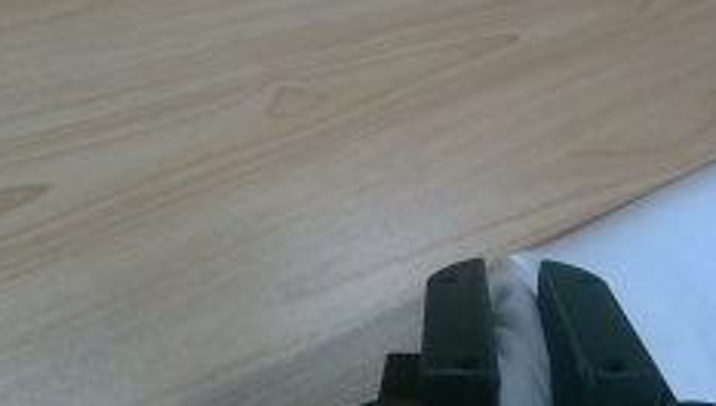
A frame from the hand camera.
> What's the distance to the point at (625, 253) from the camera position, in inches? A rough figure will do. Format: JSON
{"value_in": 7}
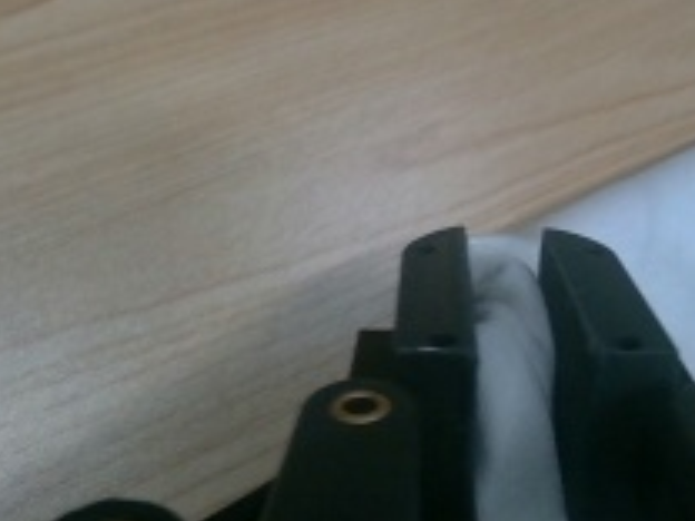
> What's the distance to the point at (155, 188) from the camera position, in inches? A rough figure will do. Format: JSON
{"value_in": 5}
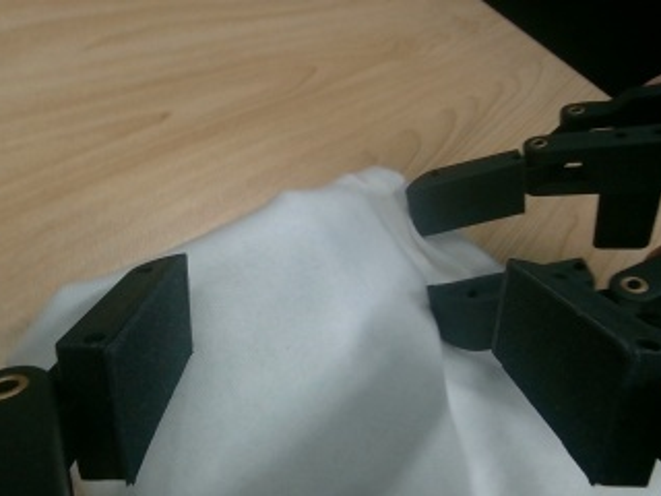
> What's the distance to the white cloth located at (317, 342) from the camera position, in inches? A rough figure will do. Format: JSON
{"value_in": 4}
